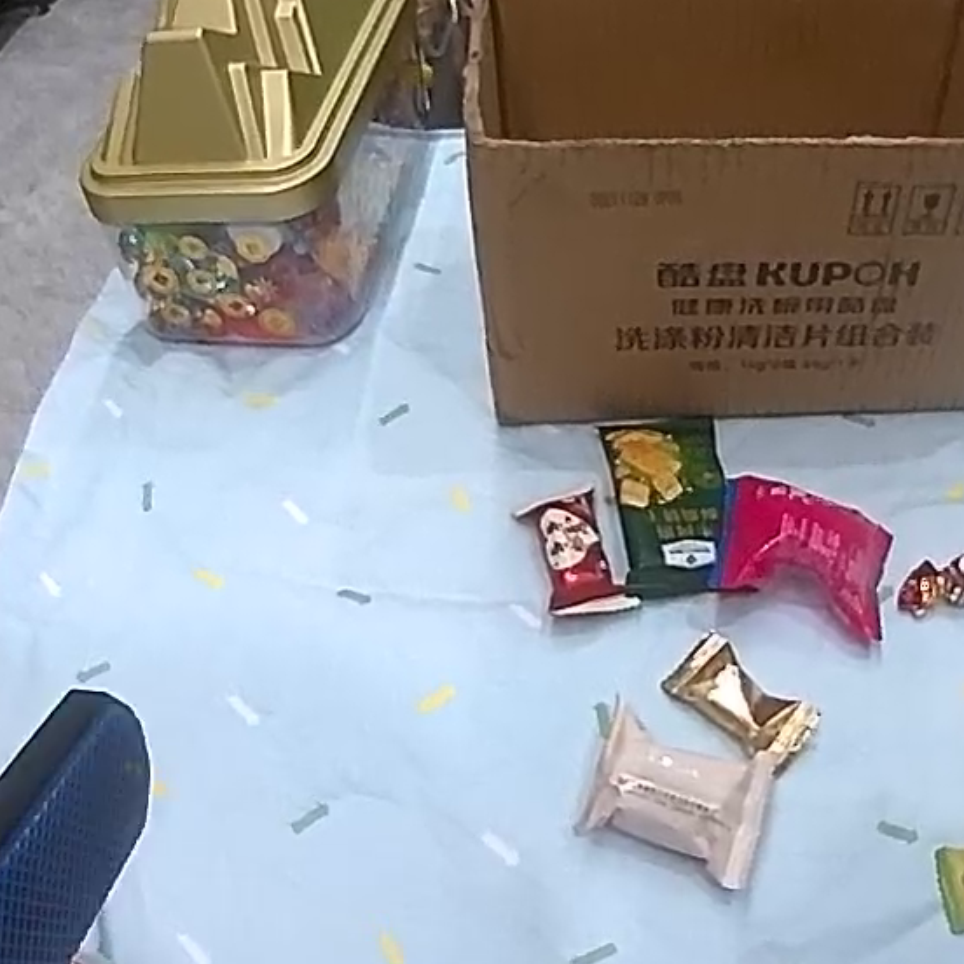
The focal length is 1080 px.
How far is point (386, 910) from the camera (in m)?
0.333
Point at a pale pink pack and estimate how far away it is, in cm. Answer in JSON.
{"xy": [680, 791], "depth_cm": 33.8}
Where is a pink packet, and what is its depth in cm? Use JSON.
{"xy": [802, 556], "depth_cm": 39.5}
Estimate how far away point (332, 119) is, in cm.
46.2
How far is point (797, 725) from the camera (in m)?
0.369
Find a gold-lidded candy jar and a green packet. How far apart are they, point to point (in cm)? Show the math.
Gold-lidded candy jar: pixel (252, 154), depth ≈ 43.9 cm
Green packet: pixel (666, 503), depth ≈ 43.1 cm
Offset across the image ≈ 23.0 cm
Depth offset = 43.9 − 43.1 = 0.8 cm
Distance = √(offset across the image² + depth offset²) = √(23.0² + 0.8²) = 23.0 cm
